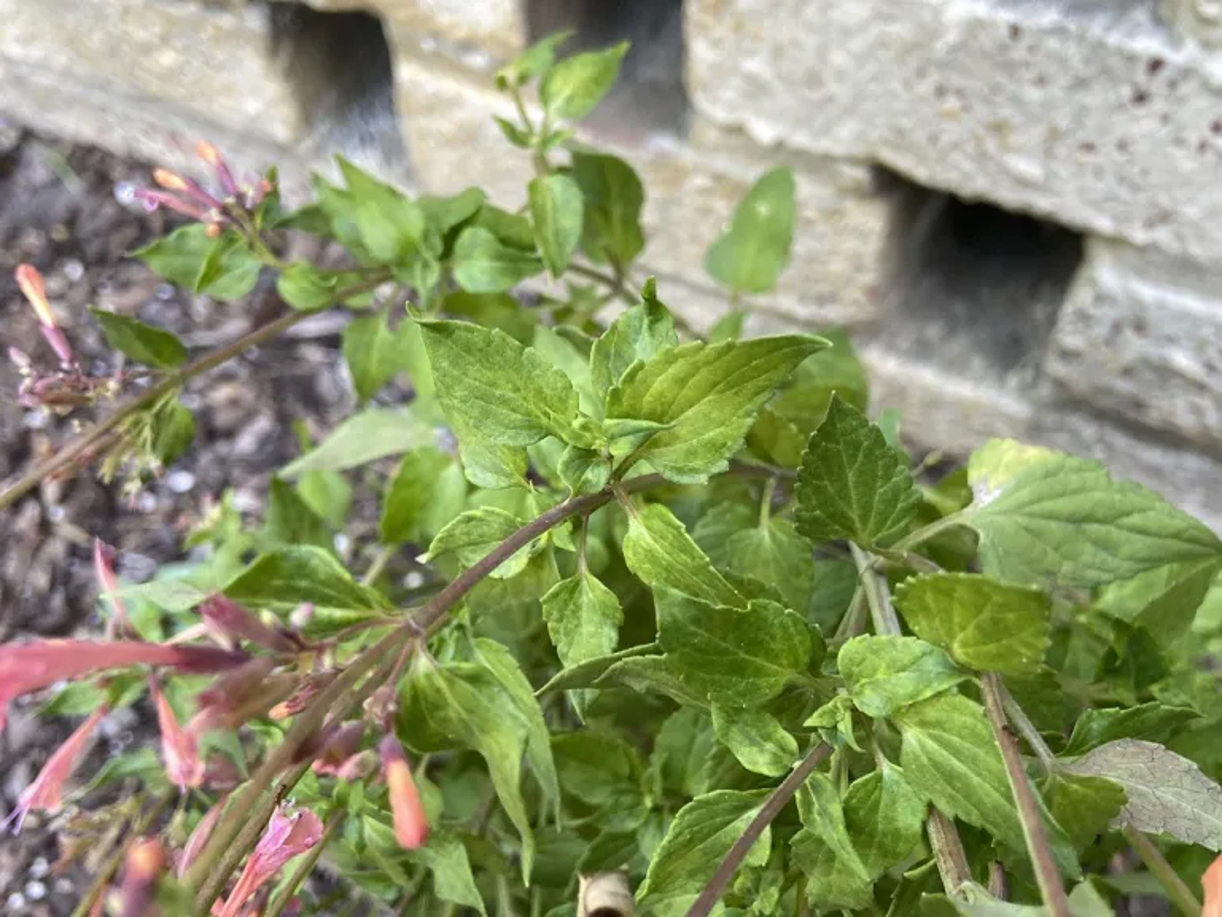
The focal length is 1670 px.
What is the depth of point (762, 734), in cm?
31.6
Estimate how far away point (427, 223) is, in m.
0.401
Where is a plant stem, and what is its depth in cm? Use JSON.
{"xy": [1025, 799], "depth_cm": 27.7}
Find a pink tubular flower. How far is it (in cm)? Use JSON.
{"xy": [175, 742], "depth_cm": 26.3}
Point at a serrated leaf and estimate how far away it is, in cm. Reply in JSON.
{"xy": [705, 398], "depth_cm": 30.2}
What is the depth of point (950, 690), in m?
0.310
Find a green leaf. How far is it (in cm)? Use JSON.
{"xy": [1082, 527], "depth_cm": 33.3}
